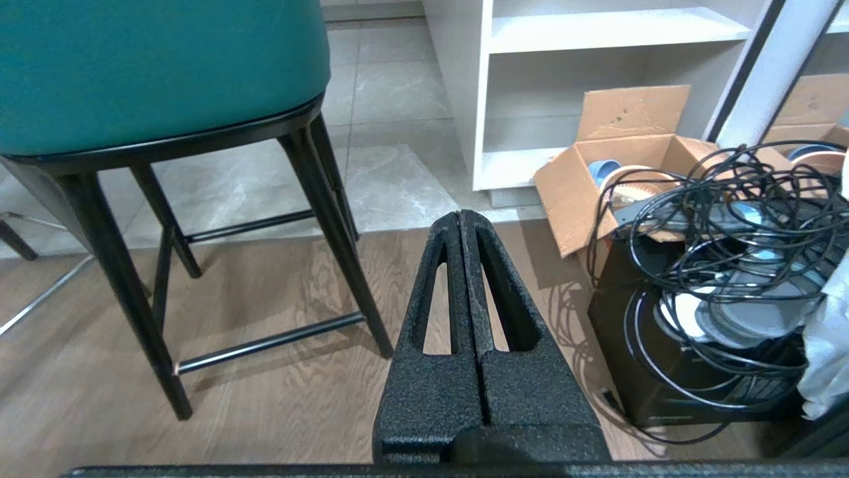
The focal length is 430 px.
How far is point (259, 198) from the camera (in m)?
1.25
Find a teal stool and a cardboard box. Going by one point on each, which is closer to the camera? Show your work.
Teal stool: at (146, 81), depth ≈ 40.0 cm
Cardboard box: at (632, 115), depth ≈ 96.8 cm
Comparison: 40.0 < 96.8
Answer: teal stool
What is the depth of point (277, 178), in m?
1.32
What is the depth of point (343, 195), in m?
0.98
